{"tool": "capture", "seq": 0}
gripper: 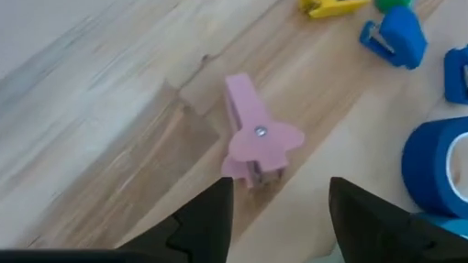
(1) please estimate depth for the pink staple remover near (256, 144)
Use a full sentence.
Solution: The depth of the pink staple remover near (256, 144) is 5.0 inches.
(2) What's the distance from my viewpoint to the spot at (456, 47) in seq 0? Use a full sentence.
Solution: Seen from the camera, the spot at (456, 47) in seq 0 lies at a depth of 7.9 inches.
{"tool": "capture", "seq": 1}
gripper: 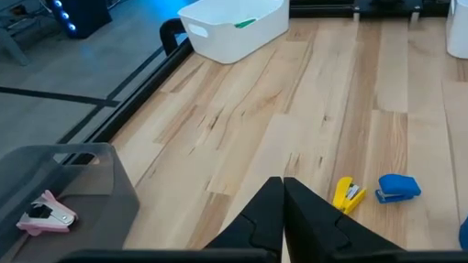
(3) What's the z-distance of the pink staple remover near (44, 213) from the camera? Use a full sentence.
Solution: The range from the camera to the pink staple remover near (44, 213) is 13.5 inches.
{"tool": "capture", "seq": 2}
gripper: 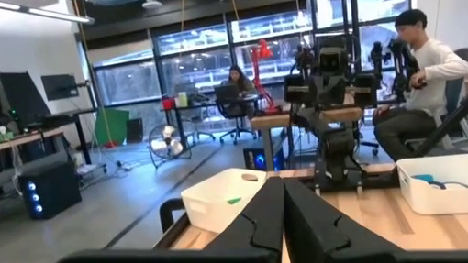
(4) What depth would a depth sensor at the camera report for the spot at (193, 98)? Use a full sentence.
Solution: Along the camera's viewing axis, the spot at (193, 98) is 174.9 inches out.
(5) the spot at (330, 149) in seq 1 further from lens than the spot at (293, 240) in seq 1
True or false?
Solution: true
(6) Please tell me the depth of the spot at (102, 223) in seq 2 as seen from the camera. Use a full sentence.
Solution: Relative to the camera, the spot at (102, 223) in seq 2 sits at a depth of 113.0 inches.
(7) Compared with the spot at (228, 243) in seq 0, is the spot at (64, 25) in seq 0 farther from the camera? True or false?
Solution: true
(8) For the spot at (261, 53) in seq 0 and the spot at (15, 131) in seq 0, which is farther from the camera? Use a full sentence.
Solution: Between the spot at (261, 53) in seq 0 and the spot at (15, 131) in seq 0, the one lying at greater depth is the spot at (261, 53) in seq 0.
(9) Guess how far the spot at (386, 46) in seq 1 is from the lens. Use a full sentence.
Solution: The z-distance from the camera to the spot at (386, 46) in seq 1 is 19.8 inches.
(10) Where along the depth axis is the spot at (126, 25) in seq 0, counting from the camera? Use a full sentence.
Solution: The spot at (126, 25) in seq 0 appears at a camera distance of 6.0 inches.
